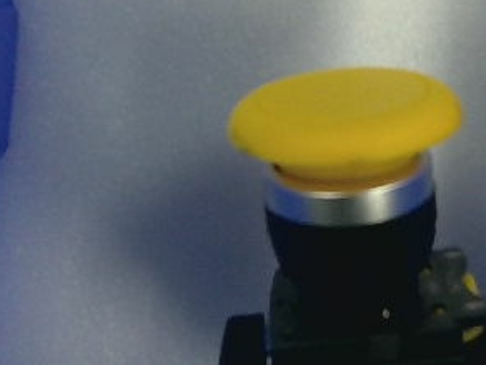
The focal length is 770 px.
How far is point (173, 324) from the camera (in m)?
0.178
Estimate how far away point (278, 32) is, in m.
0.169
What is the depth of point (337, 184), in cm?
13.0
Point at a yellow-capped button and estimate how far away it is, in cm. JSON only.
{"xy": [340, 125], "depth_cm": 13.0}
